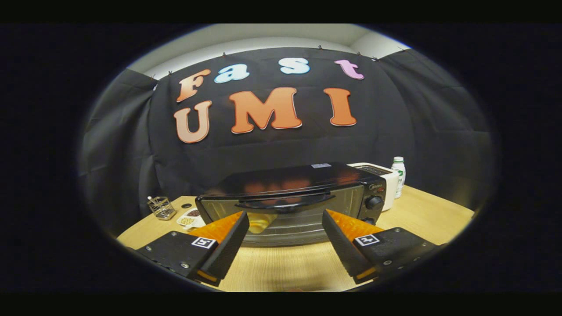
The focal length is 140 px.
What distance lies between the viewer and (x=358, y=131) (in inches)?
29.21

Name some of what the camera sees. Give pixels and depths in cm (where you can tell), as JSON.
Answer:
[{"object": "wooden table", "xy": [430, 210]}, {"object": "toaster oven", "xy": [292, 199], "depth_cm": 23.0}]

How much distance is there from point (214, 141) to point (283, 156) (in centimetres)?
40.9

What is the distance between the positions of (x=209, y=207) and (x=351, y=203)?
27.2 cm

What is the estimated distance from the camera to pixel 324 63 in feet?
2.119

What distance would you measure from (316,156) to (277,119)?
31.2 centimetres

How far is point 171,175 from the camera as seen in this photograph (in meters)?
0.780

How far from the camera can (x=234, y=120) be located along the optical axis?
0.724m

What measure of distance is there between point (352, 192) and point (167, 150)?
41.94 inches

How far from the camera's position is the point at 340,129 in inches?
29.13

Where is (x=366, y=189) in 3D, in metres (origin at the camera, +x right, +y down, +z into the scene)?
(0.155, 0.055, 0.235)

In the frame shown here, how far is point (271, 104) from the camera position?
0.706 metres

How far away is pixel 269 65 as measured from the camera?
2.126 feet

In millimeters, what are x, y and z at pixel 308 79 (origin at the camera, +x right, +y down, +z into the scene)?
(141, -551, 672)

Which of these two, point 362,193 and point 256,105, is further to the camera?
point 256,105

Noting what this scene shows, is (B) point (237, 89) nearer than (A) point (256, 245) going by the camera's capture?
No

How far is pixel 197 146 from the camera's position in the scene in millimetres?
752

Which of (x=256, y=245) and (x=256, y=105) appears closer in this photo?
(x=256, y=245)
